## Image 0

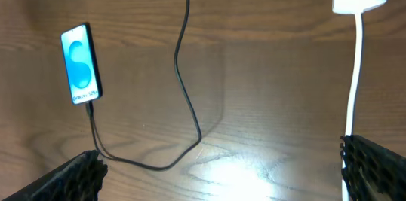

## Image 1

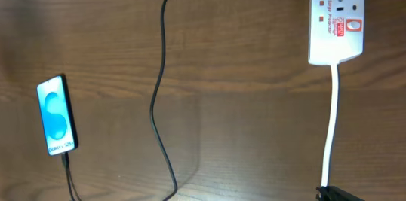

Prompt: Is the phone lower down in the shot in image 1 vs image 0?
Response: Yes

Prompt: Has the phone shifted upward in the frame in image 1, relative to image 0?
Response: No

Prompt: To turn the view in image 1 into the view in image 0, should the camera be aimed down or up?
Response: Down

